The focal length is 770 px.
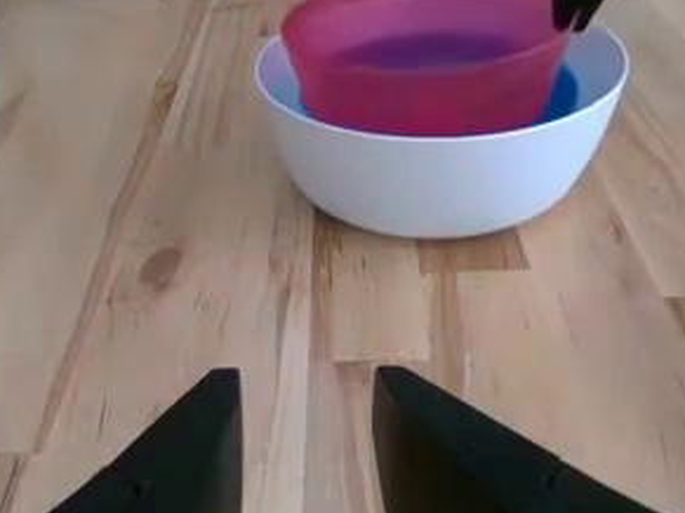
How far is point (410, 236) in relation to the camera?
0.33 metres

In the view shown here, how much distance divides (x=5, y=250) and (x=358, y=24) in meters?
0.20

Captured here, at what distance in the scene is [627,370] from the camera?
276 mm

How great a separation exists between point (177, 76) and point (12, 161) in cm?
12.9

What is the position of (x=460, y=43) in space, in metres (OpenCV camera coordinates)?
(0.056, -0.103, 0.383)

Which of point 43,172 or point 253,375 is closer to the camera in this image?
point 253,375

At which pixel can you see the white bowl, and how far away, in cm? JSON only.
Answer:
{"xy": [446, 158], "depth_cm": 29.4}

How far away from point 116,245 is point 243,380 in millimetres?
108

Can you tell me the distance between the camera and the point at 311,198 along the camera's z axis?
13.61 inches

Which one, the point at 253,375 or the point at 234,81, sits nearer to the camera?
the point at 253,375

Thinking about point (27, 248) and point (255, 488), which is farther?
point (27, 248)

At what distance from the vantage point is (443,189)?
0.30m

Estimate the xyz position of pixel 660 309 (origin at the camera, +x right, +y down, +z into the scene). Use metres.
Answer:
(0.117, 0.020, 0.301)

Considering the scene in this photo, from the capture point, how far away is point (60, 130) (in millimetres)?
438

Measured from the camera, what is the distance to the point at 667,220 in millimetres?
346

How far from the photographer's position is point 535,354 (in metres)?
0.28

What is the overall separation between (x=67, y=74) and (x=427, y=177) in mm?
315

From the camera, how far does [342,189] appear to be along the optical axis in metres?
0.32
